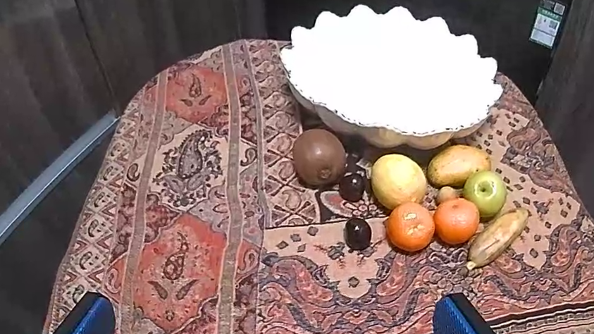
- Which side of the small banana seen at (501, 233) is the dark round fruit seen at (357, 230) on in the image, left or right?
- Left
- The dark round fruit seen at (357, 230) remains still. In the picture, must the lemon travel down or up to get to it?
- Down
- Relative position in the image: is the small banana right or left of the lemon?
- Right
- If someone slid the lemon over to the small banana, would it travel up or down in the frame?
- Down
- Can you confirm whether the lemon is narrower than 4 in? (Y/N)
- Y
